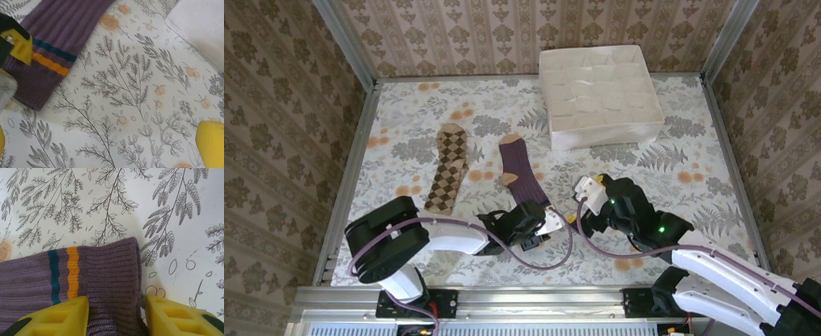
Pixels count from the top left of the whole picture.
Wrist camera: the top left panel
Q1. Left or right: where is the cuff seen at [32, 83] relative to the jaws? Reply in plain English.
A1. Left for the cuff seen at [32, 83].

